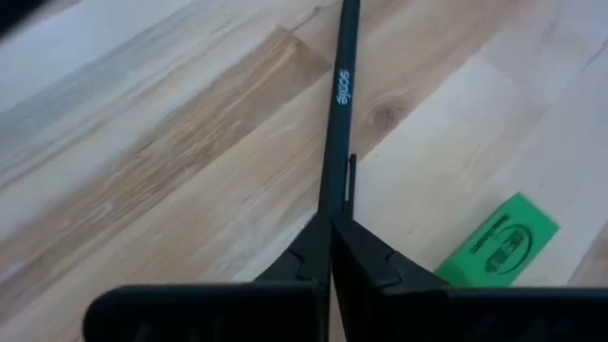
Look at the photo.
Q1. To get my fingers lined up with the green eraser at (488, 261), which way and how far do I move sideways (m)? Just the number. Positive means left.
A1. -0.056

